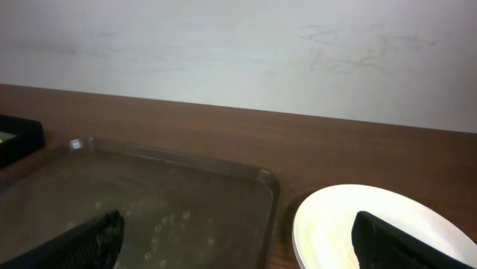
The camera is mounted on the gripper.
depth of the white plate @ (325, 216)
Roughly is fine. Use a full sentence.
=> The white plate lies at roughly 310 millimeters from the camera.
sideways move needed to align with the white plate? Roughly is fine. Use a full sentence.
=> With respect to the gripper tips, the lateral displacement of the white plate is 113 millimeters to the right.
